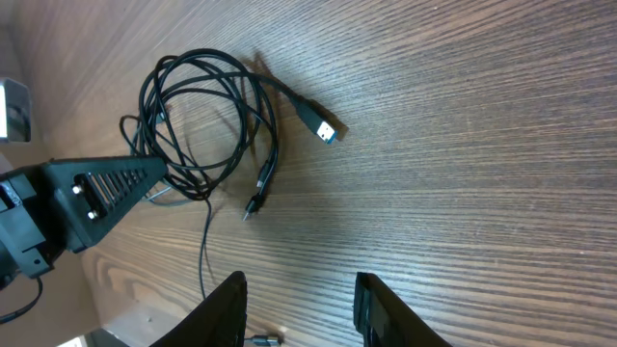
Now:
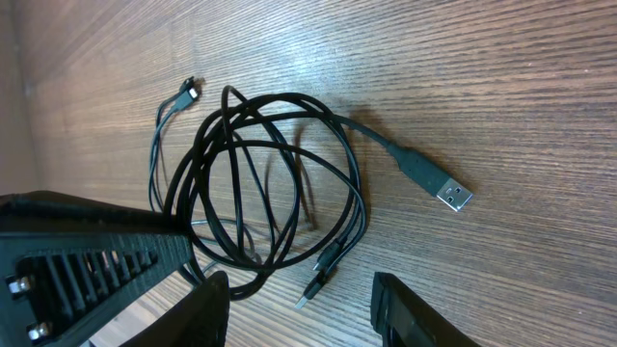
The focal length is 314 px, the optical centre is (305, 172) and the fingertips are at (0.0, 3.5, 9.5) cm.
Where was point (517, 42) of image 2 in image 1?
[376, 18]
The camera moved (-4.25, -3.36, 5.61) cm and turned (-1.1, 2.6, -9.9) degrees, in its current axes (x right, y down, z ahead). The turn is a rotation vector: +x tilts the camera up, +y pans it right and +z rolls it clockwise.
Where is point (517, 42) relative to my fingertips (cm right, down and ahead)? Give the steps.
Same point in image 1: (376, 18)
Lens distortion: small
With the camera's turn undone = (376, 18) rotated by (1.1, -2.6, 9.9) degrees = (388, 26)
Parallax in x = 388 - 517 = -129 px
Pixels from centre = 388 - 305 = 83 px
Depth = (focal length * move right - pixels from centre * move ahead) / parallax = (314 * (-4.25) - 83 * 5.61) / (-129) = (-1334.5 - 465.63) / (-129) = -1800.13 / (-129) = 14.0 cm
Right of the camera ≈ 9.6 cm
Down from the camera ≈ -5.9 cm
Offset = (right, down, depth) - fingertips = (9.6, -5.9, 14.0) - (0.0, 3.5, 9.5) = (9.6, -9.4, 4.5) cm
Between the fingers? no
